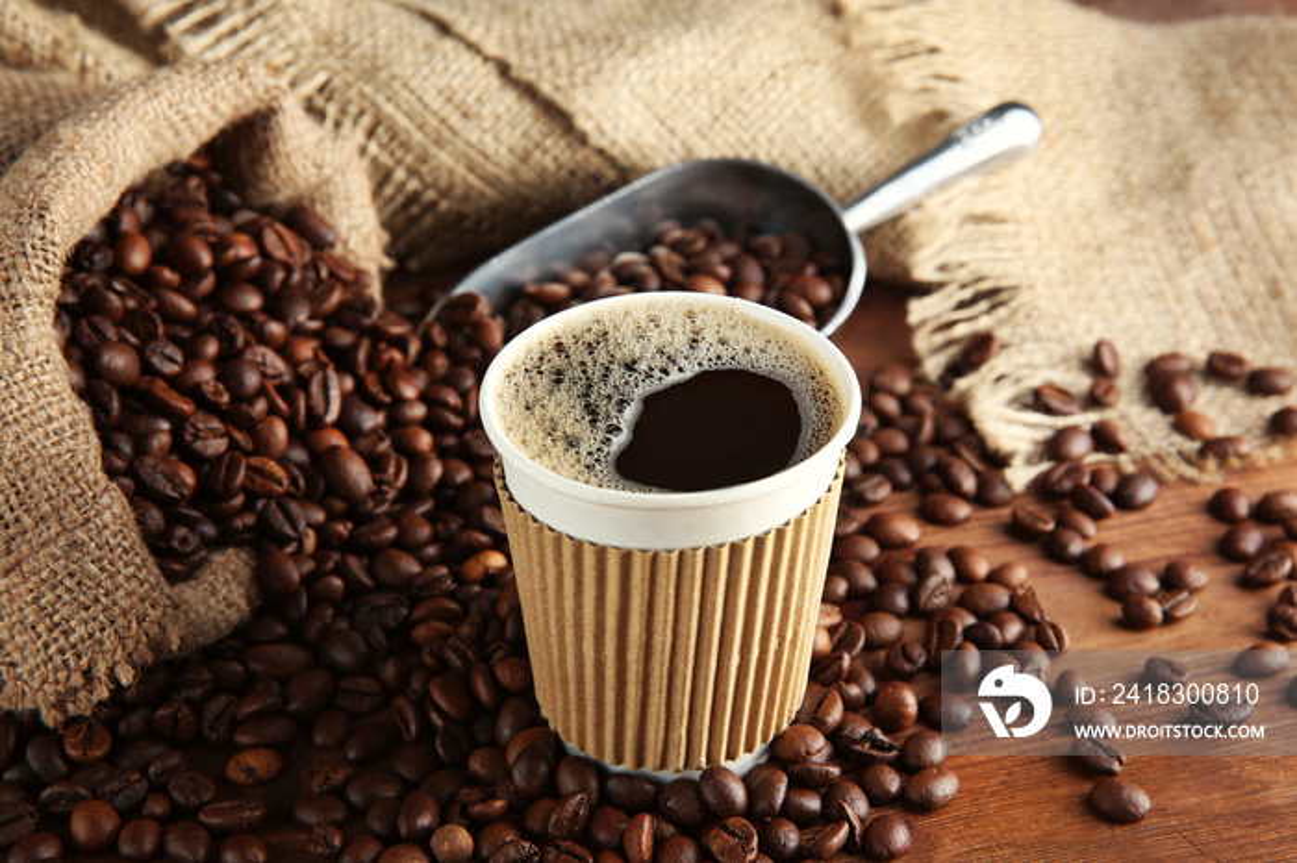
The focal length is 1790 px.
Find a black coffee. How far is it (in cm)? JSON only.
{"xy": [666, 397], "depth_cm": 36.5}
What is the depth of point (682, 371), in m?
0.37
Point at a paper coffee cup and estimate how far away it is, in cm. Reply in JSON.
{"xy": [669, 571], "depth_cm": 34.4}
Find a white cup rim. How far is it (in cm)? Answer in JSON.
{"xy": [669, 495], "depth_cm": 33.1}
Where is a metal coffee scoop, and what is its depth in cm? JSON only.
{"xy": [753, 208], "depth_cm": 53.2}
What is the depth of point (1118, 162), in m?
0.56
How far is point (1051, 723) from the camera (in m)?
0.41
